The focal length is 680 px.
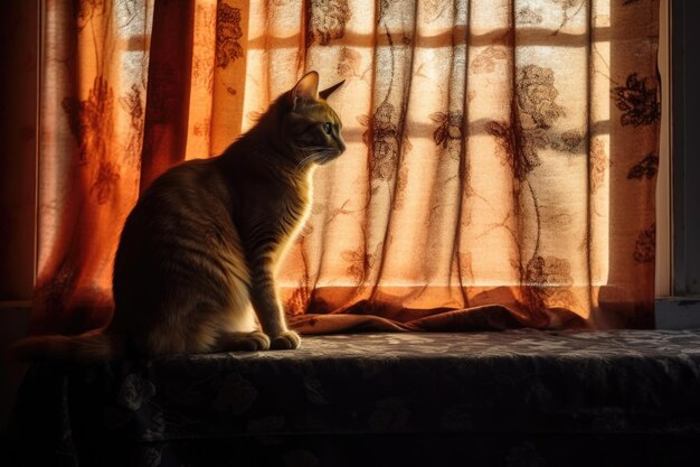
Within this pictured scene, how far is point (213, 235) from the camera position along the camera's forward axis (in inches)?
55.2

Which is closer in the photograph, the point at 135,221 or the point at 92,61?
the point at 135,221

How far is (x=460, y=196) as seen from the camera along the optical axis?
172 centimetres

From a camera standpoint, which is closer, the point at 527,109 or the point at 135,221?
the point at 135,221

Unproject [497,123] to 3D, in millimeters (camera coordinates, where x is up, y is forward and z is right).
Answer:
(277, 1719, 371)

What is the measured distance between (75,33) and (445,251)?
109 centimetres

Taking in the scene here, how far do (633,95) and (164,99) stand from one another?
116 cm

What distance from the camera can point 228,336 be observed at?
4.57ft

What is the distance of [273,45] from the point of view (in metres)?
1.75

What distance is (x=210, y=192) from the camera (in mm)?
1449

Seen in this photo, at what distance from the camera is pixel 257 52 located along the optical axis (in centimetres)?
177

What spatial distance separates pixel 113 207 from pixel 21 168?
0.33 meters

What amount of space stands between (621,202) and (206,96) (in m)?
1.08

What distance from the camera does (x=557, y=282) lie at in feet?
5.62

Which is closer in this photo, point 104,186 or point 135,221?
point 135,221

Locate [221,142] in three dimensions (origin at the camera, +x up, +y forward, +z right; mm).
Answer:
(229, 1721, -323)

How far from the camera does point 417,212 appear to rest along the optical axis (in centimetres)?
175

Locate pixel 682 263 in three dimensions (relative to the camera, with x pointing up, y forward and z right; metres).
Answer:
(-0.08, 1.81, 0.88)

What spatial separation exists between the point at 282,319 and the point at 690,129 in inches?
46.9

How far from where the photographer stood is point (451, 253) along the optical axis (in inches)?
68.2

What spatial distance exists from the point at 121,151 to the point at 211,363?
71 cm
